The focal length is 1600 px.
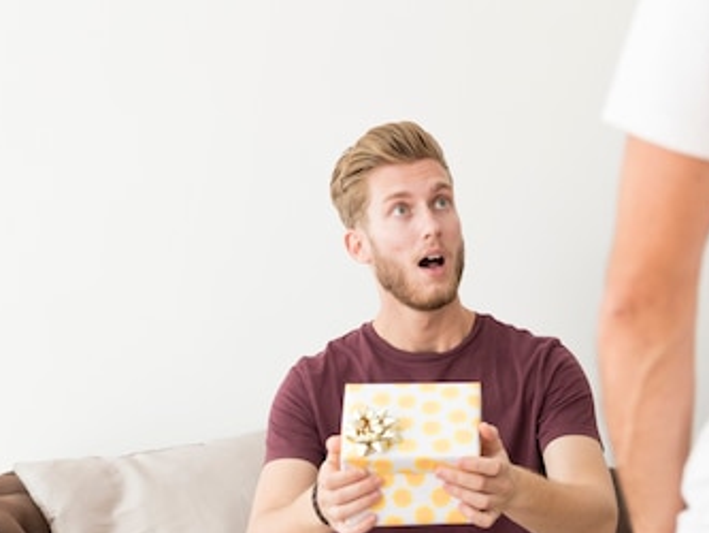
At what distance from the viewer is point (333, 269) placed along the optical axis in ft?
11.8

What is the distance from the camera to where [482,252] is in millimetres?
3596

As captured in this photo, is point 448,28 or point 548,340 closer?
point 548,340

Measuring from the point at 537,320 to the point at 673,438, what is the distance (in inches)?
88.5

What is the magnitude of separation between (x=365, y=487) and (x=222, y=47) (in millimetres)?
1669

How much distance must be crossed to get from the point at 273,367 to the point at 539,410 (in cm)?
111

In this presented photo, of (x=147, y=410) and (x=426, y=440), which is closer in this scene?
(x=426, y=440)

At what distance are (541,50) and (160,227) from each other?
0.95m

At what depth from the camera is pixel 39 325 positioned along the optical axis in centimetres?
362

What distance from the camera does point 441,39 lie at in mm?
3612

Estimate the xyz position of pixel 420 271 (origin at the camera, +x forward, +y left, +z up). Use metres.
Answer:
(2.67, -0.11, -0.01)

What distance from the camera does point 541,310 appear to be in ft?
11.8

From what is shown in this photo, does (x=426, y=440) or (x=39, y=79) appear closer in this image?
(x=426, y=440)

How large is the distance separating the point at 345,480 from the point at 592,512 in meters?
0.46

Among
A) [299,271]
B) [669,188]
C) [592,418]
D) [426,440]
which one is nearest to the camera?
[669,188]

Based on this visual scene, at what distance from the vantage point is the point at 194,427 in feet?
11.9

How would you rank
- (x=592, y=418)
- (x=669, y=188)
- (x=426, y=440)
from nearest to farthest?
(x=669, y=188), (x=426, y=440), (x=592, y=418)

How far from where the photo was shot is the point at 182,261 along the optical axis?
362 centimetres

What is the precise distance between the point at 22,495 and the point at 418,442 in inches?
52.6

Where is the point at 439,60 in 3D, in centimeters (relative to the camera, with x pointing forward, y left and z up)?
(361, -19, 46)

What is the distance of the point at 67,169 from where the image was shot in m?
3.62

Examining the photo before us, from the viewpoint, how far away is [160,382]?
3.63m

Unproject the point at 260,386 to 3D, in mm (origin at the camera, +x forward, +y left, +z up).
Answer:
(3622, 211, -272)
